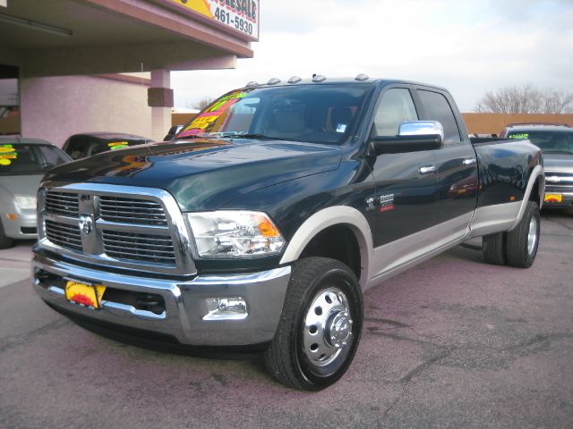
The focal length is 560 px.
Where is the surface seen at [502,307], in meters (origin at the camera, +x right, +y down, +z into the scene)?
(1.91, 0.83, 4.98)

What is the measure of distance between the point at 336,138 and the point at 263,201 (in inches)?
47.3

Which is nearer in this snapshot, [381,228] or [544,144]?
[381,228]

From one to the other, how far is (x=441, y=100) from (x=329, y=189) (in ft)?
8.27

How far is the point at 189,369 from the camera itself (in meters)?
3.69

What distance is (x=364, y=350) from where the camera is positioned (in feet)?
13.0

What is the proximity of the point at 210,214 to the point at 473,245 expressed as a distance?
551 centimetres

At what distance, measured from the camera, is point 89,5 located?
988 centimetres

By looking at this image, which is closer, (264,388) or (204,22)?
(264,388)

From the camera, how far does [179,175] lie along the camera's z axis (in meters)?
2.90

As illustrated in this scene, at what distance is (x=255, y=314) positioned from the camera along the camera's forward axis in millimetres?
2865

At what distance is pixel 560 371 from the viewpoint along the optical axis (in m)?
3.63

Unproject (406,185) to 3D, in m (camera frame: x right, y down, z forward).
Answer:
(0.88, -0.21, 4.15)

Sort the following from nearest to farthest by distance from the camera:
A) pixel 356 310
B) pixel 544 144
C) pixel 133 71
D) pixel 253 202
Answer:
pixel 253 202
pixel 356 310
pixel 544 144
pixel 133 71

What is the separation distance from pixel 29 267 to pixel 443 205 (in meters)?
4.61

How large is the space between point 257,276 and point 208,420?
86cm

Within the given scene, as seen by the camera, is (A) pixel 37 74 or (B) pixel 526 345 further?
(A) pixel 37 74

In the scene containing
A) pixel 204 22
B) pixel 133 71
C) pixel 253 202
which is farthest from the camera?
pixel 133 71

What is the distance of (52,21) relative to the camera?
12.7 meters

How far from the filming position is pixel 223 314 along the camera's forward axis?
285cm

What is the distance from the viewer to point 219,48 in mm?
14000

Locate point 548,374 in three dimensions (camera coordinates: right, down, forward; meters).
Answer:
(1.67, 1.02, 3.59)

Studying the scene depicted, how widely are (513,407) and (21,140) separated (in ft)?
25.3
